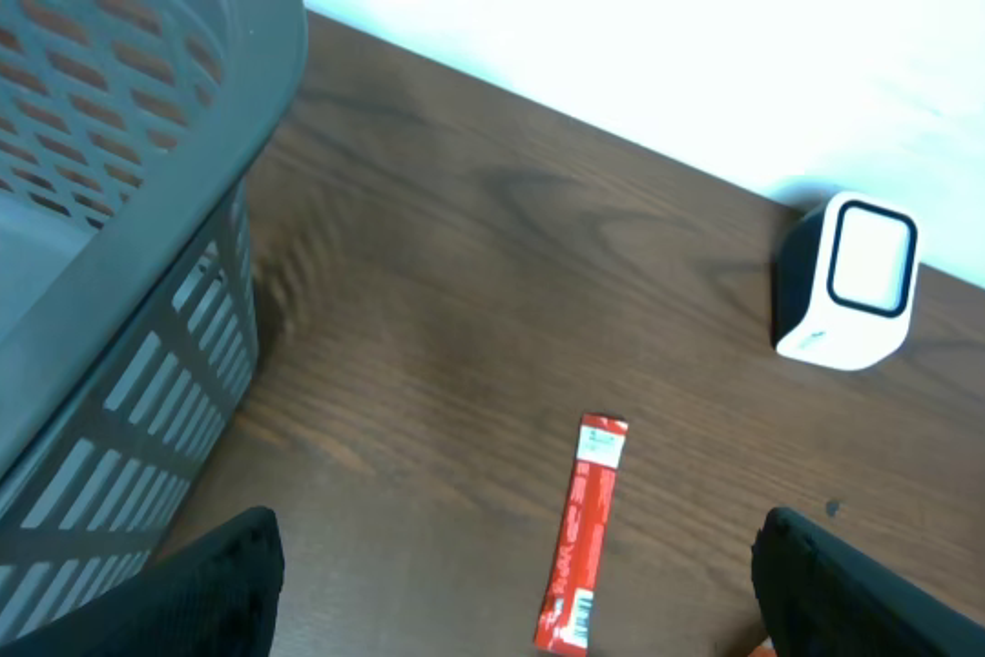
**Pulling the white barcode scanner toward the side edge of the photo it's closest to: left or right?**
right

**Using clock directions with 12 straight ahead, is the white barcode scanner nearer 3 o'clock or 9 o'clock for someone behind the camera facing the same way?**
3 o'clock

